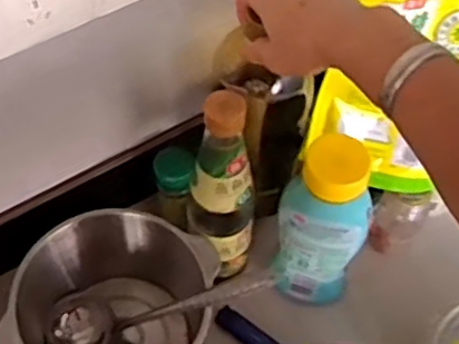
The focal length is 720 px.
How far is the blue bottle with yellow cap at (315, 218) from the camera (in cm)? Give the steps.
Edge pixels: (347, 135), (305, 302)
Physical size ≈ 15.5 cm
Size in pixels = √((347 - 305)² + (302 - 135)²) = 172 px
Depth = focal length × physical size / size in pixels = 720 × 15.5 / 172 = 64.9 cm
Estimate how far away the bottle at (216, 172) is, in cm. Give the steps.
Edge pixels: (239, 94), (218, 276)
Physical size ≈ 16.1 cm
Size in pixels = √((239 - 218)² + (276 - 94)²) = 183 px
Depth = focal length × physical size / size in pixels = 720 × 16.1 / 183 = 63.3 cm
